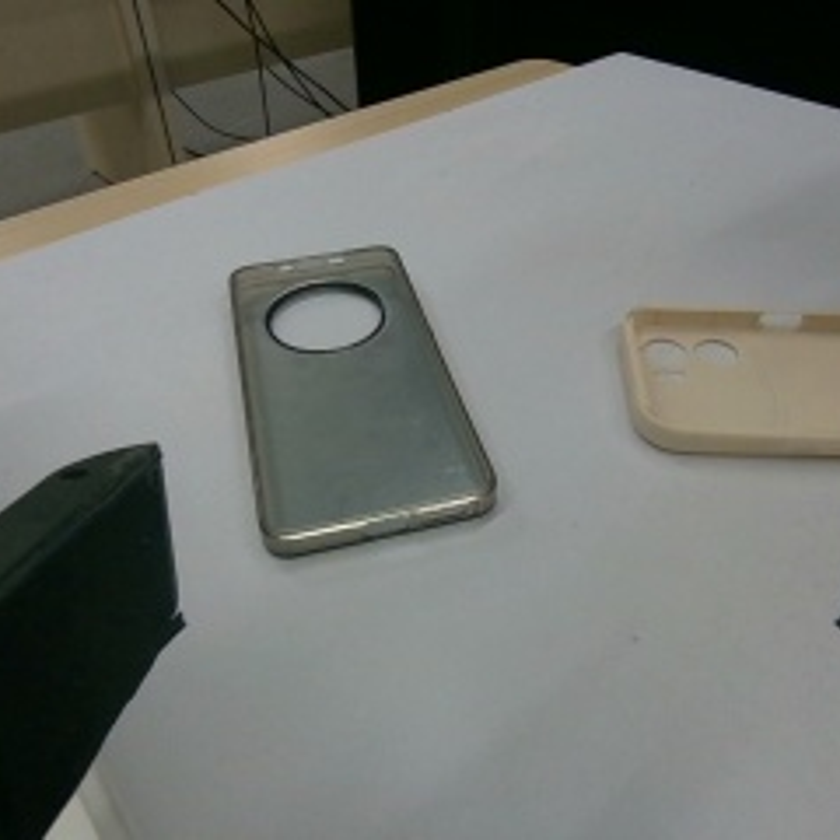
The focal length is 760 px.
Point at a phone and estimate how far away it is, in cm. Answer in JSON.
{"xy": [372, 467], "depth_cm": 27.2}
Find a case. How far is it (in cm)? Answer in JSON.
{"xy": [754, 383], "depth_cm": 30.8}
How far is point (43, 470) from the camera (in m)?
0.273
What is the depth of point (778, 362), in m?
0.318
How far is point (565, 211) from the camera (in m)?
0.425
